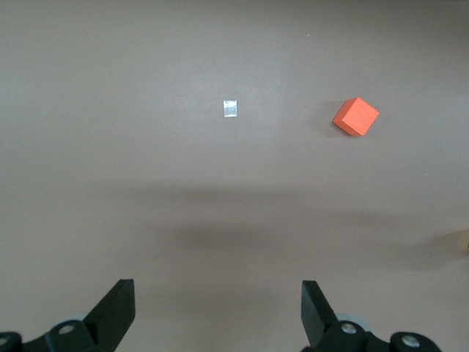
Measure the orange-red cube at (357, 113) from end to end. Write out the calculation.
True span ≈ 5.7 cm
Edge pixels: (346, 130), (366, 102)
Span in pixels = √((366 − 346)² + (130 − 102)²) = 34 px
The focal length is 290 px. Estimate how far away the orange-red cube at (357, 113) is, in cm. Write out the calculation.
Depth = focal length × true span ÷ span in pixels = 290 × 5.7 ÷ 34 = 48.6 cm
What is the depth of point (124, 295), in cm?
13.7
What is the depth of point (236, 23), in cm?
50.8
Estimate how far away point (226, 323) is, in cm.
59.8
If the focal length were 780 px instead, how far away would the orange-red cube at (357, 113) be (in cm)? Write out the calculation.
Depth = focal length × true span ÷ span in pixels = 780 × 5.7 ÷ 34 = 130.8 cm
